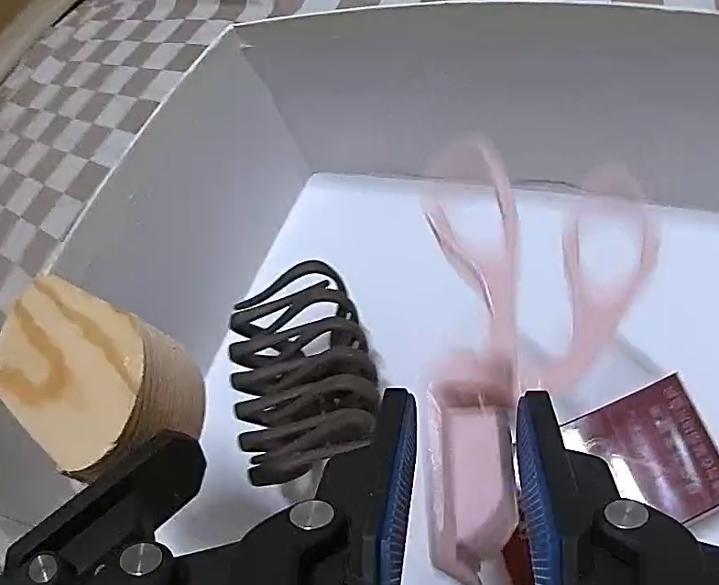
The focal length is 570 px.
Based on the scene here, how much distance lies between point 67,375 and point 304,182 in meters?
0.24

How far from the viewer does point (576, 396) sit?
223 millimetres

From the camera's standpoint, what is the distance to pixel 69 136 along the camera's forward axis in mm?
494

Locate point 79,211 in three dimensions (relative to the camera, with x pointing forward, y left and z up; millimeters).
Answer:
(428, 237, 63)

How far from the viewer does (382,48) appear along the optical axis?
24.5cm

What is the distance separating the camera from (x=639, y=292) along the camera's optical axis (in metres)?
0.23

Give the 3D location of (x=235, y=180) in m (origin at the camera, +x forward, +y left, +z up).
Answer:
(0.301, 0.069, 0.060)

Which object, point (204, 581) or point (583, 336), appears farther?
point (583, 336)

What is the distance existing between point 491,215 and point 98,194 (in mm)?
191

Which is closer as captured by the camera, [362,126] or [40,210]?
[362,126]

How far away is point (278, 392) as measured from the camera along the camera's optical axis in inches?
8.74

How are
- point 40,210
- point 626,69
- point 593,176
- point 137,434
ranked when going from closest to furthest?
point 137,434 < point 626,69 < point 593,176 < point 40,210

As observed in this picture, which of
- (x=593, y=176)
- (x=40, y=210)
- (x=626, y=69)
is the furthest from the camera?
(x=40, y=210)

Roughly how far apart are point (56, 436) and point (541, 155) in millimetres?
238

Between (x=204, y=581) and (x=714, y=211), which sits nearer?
(x=204, y=581)

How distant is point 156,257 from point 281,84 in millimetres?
115

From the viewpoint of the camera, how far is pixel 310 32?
25.4 centimetres

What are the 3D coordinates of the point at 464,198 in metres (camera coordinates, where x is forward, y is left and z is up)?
(0.295, -0.056, 0.050)

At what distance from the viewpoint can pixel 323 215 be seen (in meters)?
0.33

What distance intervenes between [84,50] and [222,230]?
1.523 ft

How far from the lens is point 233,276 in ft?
1.02

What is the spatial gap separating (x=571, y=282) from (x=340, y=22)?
163 mm

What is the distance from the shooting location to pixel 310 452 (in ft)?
0.68
